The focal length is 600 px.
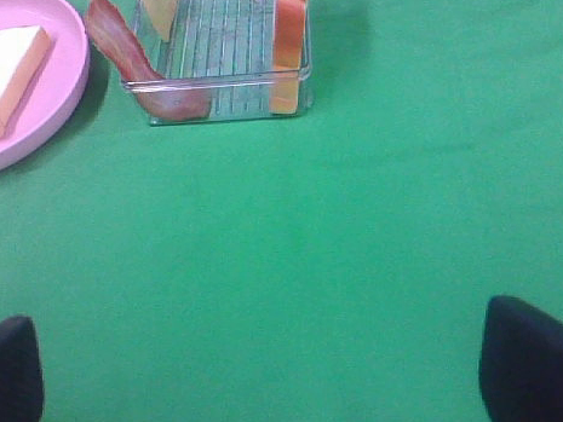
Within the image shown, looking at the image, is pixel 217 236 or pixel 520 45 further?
pixel 520 45

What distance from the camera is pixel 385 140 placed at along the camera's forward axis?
1.341ft

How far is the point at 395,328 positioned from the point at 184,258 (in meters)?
0.13

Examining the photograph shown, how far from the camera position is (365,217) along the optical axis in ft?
1.24

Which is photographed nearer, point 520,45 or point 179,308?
point 179,308

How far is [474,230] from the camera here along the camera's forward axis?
0.37 m

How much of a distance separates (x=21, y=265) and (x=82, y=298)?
0.169 feet

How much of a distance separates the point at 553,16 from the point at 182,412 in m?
0.38

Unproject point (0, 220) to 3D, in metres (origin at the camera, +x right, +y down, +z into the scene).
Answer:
(-0.189, 0.007, 0.402)

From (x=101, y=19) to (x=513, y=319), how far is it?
348 millimetres

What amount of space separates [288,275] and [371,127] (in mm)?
124

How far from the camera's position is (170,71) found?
0.46 m

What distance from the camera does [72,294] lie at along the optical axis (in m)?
0.37

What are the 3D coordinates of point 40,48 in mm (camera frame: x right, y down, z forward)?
(-193, -130, 474)

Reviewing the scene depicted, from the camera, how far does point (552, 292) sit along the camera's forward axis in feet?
1.12

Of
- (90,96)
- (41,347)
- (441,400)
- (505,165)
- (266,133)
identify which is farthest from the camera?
(90,96)

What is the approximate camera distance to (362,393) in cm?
32.1

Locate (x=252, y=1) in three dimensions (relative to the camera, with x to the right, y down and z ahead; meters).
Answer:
(-0.024, -0.175, 0.501)

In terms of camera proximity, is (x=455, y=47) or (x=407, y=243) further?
(x=455, y=47)

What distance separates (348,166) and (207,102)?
4.24 inches

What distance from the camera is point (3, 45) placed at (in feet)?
1.48

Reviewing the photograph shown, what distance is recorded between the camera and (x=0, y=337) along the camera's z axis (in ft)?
0.34

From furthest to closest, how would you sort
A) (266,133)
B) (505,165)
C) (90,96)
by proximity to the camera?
(90,96), (266,133), (505,165)
